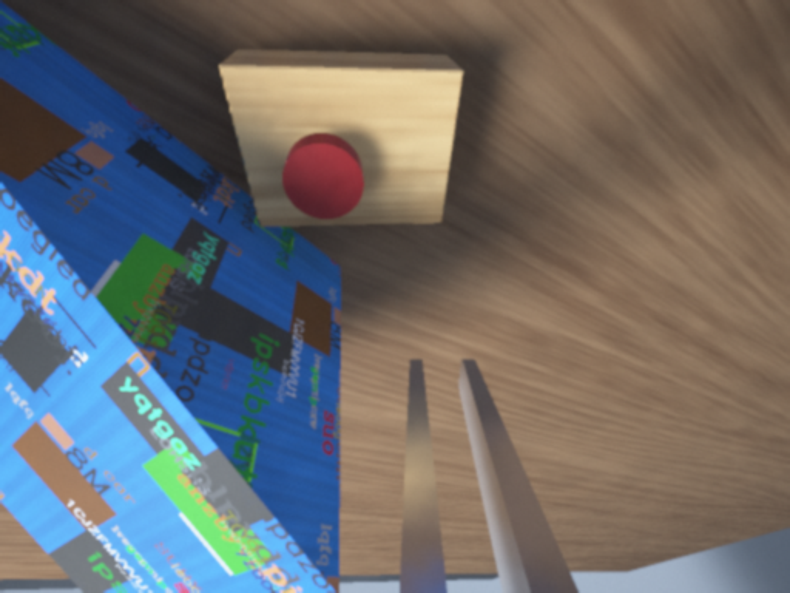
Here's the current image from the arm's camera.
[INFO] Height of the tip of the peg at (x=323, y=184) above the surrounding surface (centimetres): 0.8 cm
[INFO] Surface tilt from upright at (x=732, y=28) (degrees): 90 deg
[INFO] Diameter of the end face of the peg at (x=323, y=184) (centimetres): 2.3 cm
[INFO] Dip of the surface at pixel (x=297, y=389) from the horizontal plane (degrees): 90 deg
